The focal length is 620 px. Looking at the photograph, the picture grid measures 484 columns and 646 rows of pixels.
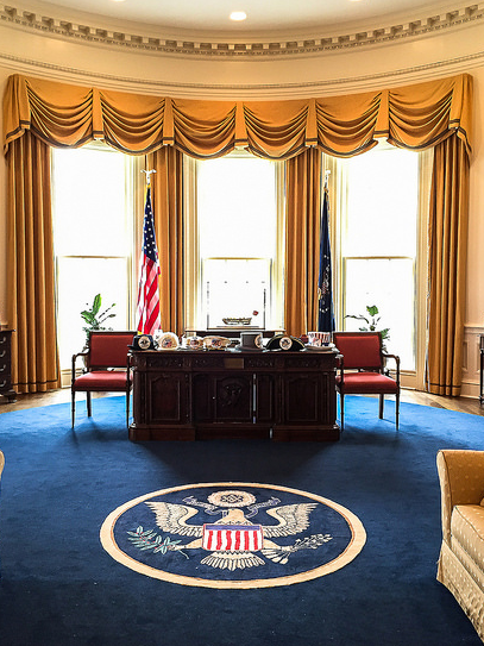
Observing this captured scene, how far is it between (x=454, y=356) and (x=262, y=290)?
8.64 feet

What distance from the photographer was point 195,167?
27.5 feet

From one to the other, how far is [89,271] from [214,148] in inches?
90.9

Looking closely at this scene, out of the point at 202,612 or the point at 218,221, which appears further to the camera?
the point at 218,221

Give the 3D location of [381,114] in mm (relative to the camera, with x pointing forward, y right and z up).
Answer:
(7681, 1717, 2570)

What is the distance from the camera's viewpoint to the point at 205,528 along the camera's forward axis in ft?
11.8

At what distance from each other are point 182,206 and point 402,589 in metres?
6.20

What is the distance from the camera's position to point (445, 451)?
2.99 m

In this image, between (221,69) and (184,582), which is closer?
(184,582)

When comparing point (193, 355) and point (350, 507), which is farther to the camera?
point (193, 355)

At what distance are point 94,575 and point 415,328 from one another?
601 cm

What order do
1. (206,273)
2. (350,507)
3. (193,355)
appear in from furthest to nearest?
(206,273) > (193,355) > (350,507)

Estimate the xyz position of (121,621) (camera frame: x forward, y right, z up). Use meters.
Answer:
(2.63, -0.50, -1.25)

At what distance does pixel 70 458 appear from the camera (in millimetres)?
4988

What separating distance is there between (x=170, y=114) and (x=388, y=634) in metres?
6.90

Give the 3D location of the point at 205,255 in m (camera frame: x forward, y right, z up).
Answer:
(8.53, -0.51, 0.93)

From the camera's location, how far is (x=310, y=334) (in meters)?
5.79

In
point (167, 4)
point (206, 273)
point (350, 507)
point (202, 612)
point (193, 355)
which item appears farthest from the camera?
point (206, 273)

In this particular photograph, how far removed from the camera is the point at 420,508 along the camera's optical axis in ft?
13.0

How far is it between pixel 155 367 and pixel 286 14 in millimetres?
4787

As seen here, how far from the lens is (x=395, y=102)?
764 cm

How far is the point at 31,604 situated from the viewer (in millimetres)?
2752

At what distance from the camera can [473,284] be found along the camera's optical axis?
7.51m
